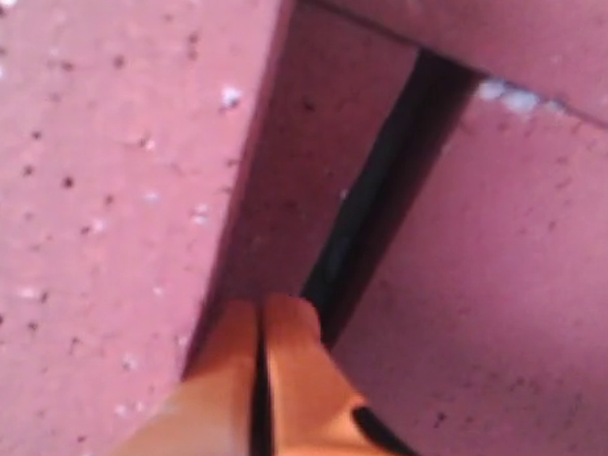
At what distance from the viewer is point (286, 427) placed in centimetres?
7.8

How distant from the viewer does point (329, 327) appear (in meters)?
0.152

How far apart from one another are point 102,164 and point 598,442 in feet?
0.404

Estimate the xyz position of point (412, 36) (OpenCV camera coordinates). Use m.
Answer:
(0.020, -0.035, 0.118)

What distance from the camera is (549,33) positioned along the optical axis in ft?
0.377

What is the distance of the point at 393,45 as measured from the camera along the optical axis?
0.391 ft

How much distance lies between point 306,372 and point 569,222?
67 millimetres

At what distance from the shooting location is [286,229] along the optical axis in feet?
0.453

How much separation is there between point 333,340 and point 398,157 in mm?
45

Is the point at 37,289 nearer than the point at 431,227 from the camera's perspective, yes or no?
Yes

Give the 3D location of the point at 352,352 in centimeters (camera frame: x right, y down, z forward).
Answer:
(1.1, 2.8, 14.9)

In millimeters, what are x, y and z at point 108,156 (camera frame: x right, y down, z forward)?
(-28, -10, 91)

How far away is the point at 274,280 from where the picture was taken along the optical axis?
144mm

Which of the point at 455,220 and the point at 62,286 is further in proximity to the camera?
the point at 455,220

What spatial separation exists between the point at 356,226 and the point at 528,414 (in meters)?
0.056

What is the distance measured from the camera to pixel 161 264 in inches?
3.90

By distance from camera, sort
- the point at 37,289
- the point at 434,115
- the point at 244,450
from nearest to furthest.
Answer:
the point at 244,450, the point at 37,289, the point at 434,115

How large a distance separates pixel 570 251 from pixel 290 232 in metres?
0.055

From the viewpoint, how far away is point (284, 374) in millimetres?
90

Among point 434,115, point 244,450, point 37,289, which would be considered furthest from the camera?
point 434,115

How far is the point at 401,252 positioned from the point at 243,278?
3.5 centimetres

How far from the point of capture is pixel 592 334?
0.458ft

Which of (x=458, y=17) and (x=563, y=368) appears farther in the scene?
(x=563, y=368)
